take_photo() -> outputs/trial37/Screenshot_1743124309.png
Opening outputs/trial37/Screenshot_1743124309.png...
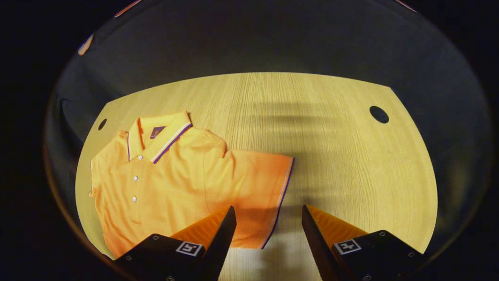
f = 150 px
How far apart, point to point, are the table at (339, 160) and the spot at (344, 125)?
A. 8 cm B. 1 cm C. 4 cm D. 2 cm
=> A
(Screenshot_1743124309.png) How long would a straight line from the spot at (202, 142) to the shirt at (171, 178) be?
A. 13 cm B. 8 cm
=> B
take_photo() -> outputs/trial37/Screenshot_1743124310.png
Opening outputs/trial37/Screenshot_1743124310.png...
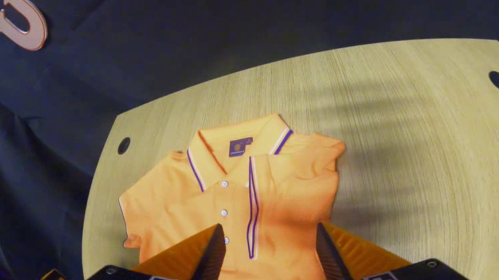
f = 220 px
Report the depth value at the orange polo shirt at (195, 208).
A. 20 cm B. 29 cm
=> B
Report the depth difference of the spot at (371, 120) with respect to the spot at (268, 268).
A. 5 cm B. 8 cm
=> A
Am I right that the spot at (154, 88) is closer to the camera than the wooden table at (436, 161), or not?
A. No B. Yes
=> A
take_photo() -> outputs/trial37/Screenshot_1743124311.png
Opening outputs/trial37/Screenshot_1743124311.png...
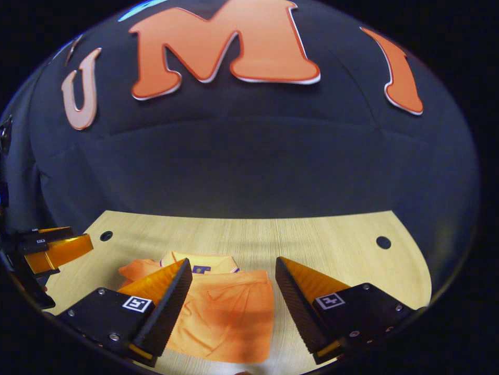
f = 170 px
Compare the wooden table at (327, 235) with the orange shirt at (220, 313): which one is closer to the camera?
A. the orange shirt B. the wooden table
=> A
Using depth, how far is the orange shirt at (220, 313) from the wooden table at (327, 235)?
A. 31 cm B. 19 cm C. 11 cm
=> A
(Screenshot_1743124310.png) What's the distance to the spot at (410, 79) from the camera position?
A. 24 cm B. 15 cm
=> A
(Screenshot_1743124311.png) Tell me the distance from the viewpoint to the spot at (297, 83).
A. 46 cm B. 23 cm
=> B
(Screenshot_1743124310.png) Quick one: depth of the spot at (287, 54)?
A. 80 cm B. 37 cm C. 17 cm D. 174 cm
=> B
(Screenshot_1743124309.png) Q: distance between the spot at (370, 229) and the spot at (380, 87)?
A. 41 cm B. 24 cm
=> A
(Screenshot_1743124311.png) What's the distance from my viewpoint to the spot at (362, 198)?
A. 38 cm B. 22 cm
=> A
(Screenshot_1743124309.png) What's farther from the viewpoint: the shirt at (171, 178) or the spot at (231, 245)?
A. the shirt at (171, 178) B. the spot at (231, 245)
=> A
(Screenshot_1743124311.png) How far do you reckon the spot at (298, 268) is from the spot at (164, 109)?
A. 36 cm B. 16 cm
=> A
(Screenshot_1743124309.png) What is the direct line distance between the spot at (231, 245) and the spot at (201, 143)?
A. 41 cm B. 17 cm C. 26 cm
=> B
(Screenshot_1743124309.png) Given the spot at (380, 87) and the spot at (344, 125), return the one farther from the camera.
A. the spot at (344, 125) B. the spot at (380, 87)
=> B
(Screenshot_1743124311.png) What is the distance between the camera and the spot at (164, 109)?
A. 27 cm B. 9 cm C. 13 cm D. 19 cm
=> A
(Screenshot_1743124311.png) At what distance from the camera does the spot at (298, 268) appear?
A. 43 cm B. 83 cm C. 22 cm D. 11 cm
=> D
